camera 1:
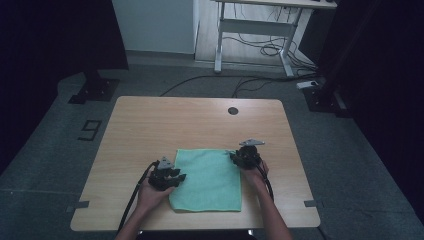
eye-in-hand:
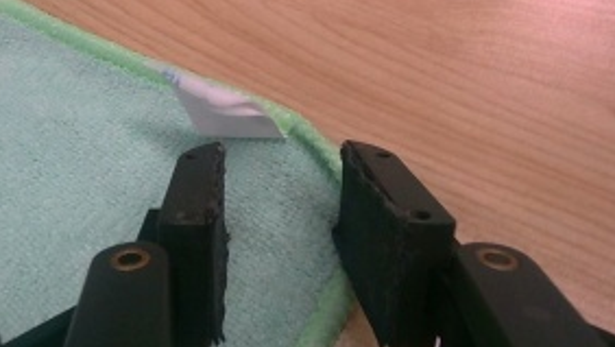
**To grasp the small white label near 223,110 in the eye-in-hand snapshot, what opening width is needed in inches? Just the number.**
0.4

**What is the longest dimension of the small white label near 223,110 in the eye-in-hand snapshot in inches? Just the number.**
1.1

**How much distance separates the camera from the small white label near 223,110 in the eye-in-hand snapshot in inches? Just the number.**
4.2

